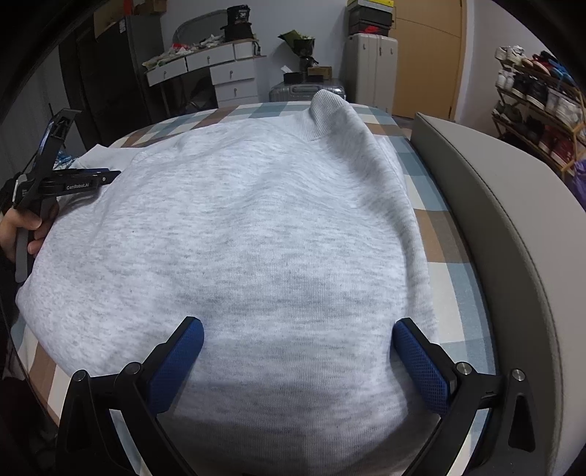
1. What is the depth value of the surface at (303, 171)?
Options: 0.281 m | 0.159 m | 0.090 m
0.159 m
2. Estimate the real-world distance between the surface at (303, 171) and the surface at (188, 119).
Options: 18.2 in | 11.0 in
18.2 in
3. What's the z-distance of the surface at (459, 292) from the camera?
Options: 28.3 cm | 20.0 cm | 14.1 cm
14.1 cm
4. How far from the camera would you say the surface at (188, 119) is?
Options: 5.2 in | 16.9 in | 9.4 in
16.9 in
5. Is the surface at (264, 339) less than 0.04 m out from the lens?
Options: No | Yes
No
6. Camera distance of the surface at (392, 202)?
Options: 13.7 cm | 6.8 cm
13.7 cm
